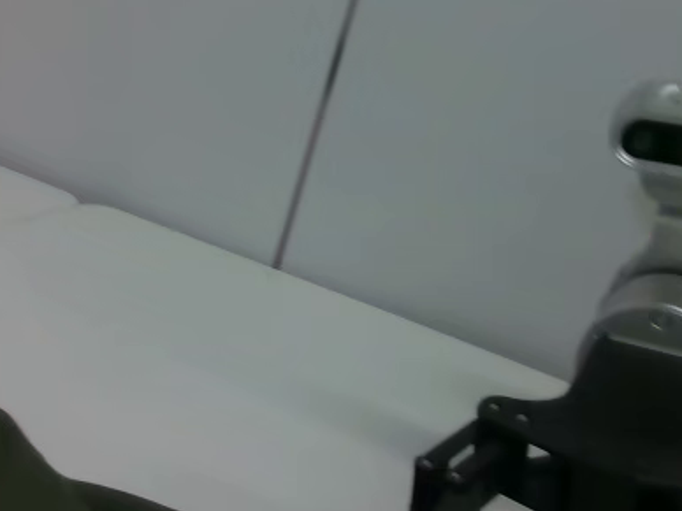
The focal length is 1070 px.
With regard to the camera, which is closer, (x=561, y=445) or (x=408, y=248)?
(x=561, y=445)

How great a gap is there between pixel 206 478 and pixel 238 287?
12.22 inches

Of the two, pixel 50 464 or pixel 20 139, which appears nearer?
pixel 50 464

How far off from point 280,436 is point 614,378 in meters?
0.256

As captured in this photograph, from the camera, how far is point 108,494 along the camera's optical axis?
1.579 feet

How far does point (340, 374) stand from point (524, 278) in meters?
0.212

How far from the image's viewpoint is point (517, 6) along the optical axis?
2.690 ft

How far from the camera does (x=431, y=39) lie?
84.1 centimetres

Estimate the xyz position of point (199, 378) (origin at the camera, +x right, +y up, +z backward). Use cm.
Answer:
(-8.5, -7.4, -64.5)

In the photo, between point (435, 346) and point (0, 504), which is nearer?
point (0, 504)

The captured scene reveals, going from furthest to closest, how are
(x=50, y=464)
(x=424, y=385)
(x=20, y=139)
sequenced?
1. (x=20, y=139)
2. (x=424, y=385)
3. (x=50, y=464)

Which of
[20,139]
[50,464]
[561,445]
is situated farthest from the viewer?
[20,139]

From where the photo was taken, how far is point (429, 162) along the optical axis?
861mm

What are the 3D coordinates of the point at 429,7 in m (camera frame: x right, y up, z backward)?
(0.069, 0.194, -0.836)

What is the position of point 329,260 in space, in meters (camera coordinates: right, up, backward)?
(-0.010, -0.004, -0.899)

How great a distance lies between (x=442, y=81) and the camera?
0.846 m

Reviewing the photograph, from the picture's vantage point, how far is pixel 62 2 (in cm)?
91.3

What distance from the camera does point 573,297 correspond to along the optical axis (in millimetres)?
853

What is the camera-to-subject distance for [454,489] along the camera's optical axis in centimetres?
40.2

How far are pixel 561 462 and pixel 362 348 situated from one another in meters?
0.397

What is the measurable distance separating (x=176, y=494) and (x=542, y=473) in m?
0.186

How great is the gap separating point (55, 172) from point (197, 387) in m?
0.394

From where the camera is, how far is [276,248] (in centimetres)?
90.7
